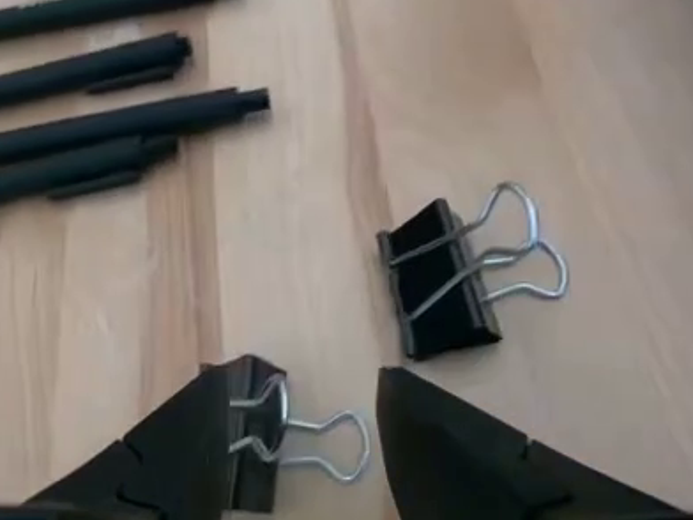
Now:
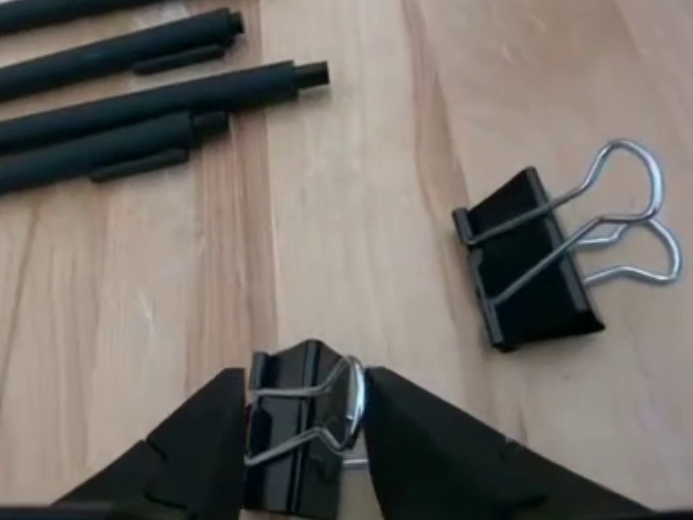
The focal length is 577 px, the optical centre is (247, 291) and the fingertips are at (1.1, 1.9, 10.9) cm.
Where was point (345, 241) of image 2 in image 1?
[283, 259]
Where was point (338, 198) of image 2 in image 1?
[277, 219]
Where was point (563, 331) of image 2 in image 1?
[465, 343]
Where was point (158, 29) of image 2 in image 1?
[109, 51]
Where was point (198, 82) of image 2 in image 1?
[147, 106]
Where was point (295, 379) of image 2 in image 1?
[235, 391]
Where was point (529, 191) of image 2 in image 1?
[438, 220]
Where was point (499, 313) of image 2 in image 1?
[413, 328]
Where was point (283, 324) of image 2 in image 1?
[227, 338]
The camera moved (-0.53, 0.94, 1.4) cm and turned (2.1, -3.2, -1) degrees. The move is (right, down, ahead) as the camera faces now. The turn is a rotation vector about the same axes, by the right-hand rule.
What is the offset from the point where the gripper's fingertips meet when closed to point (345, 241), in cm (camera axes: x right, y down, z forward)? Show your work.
Match in image 1: (283, 259)
Lens distortion: small
With the camera's turn undone = (283, 259) rotated by (-2.1, 3.2, 1) degrees = (316, 281)
Disparity in y = 281 - 241 = 40 px
Pixels from centre = 281 - 291 = -10 px
Depth = (focal length * move down - pixels from centre * move ahead) / disparity = (577 * 0.94 - (-10) * 1.4) / 40 = (542.38 - (-14)) / 40 = 556.38 / 40 = 13.9 cm
Right of the camera = (x - centre x) * depth / focal length = (345 - 247) * 13.9 / 577 = 2.4 cm
Down from the camera = (y - centre y) * depth / focal length = (241 - 291) * 13.9 / 577 = -1.2 cm
From the fingertips = (right, down, depth) - fingertips = (2.4, -1.2, 13.9) - (1.1, 1.9, 10.9) = (1.3, -3.1, 3.0) cm
Would the fingertips close on that exact spot? no
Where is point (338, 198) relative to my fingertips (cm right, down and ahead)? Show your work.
Match in image 1: (277, 219)
Lens distortion: small
With the camera's turn undone = (277, 219) rotated by (-2.1, 3.2, 1) degrees = (310, 241)
Disparity in y = 241 - 198 = 43 px
Pixels from centre = 241 - 291 = -50 px
Depth = (focal length * move down - pixels from centre * move ahead) / disparity = (577 * 0.94 - (-50) * 1.4) / 43 = (542.38 - (-70)) / 43 = 612.38 / 43 = 14.2 cm
Right of the camera = (x - centre x) * depth / focal length = (338 - 247) * 14.2 / 577 = 2.2 cm
Down from the camera = (y - centre y) * depth / focal length = (198 - 291) * 14.2 / 577 = -2.3 cm
From the fingertips = (right, down, depth) - fingertips = (2.2, -2.3, 14.2) - (1.1, 1.9, 10.9) = (1.1, -4.2, 3.3) cm
Would the fingertips close on that exact spot? no
